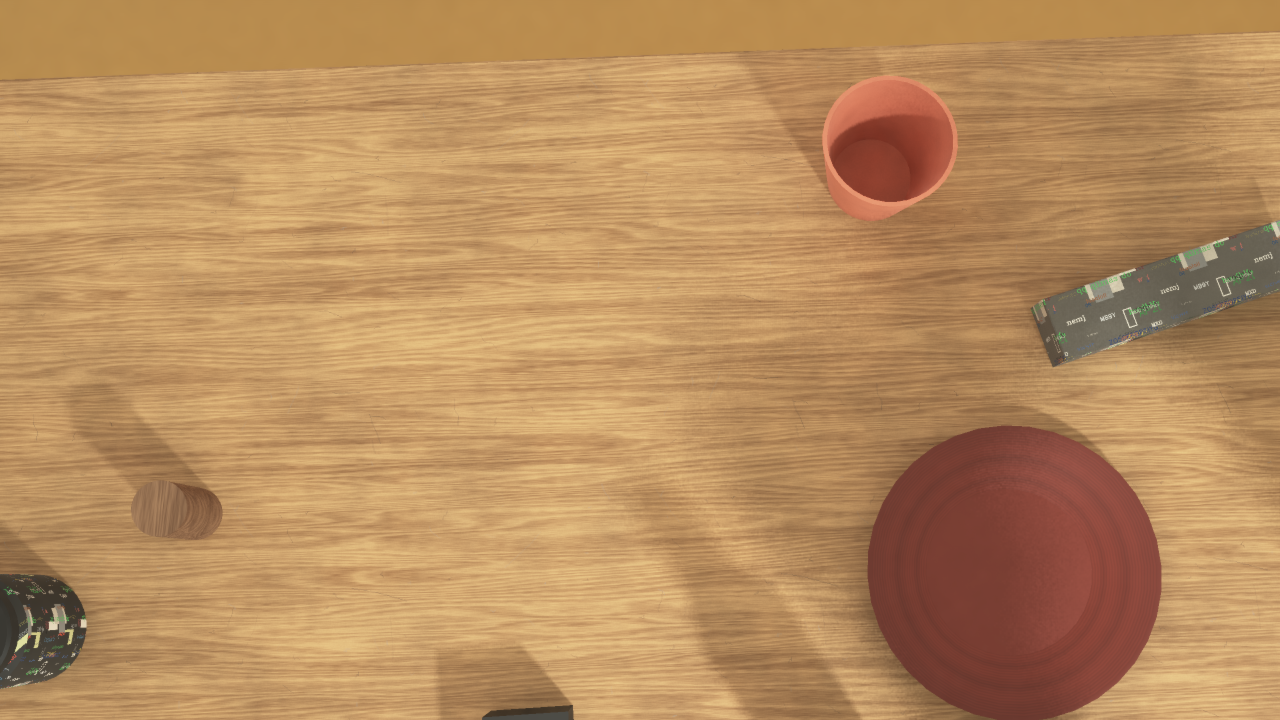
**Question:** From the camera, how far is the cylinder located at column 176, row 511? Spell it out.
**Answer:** nine hundred ninety-nine millimetres

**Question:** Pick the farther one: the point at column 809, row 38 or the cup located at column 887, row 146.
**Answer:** the point at column 809, row 38

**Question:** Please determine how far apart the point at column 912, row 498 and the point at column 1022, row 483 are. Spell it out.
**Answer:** seventy-nine millimetres

